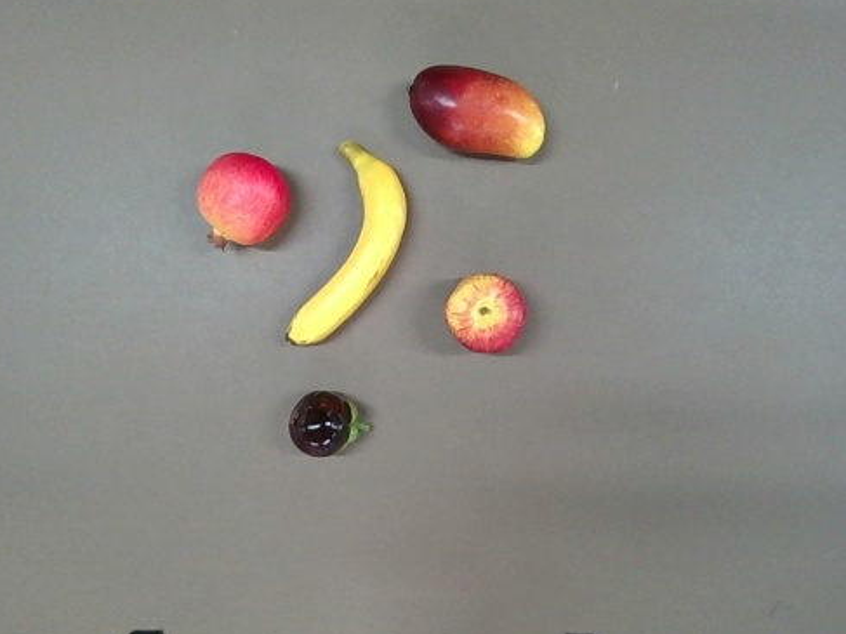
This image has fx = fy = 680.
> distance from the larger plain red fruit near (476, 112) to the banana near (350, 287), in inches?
7.2 in
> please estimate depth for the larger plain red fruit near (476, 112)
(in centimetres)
56.5 cm
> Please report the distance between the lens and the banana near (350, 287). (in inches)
24.0 in
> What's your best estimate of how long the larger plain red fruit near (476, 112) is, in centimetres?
11.5 cm
